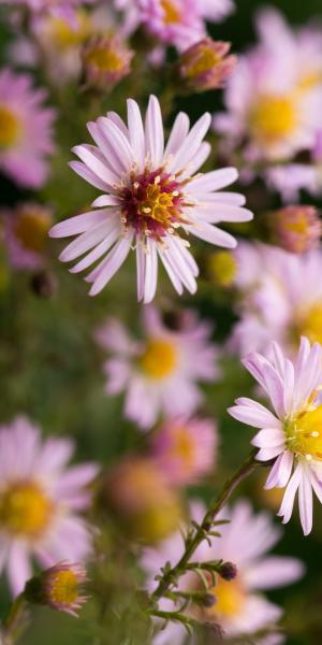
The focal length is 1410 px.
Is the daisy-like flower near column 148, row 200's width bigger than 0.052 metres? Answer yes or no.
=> No
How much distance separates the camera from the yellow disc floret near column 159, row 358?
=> The distance from the camera to the yellow disc floret near column 159, row 358 is 0.297 metres.
